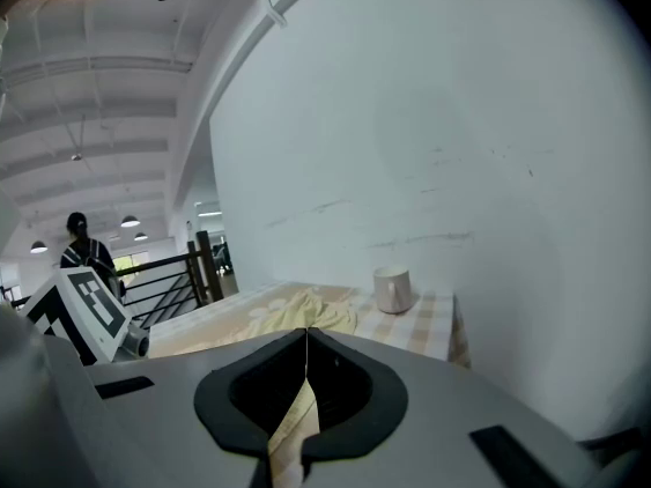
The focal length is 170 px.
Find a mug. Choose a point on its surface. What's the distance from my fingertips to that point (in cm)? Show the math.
Where the fingertips would meet: at (294, 326), depth ≈ 10.7 cm
Mug: at (393, 289), depth ≈ 33.2 cm
Ahead = object depth - fingertip depth = 33.2 - 10.7 = 22.5 cm
Right of the fingertips ≈ 18.9 cm
Down from the fingertips ≈ 4.2 cm
Total distance = √(ahead² + right² + down²) = √(22.5² + 18.9² + 4.2²) = 29.7 cm
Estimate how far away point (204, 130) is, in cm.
136.9
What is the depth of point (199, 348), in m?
0.34
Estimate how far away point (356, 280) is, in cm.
54.6
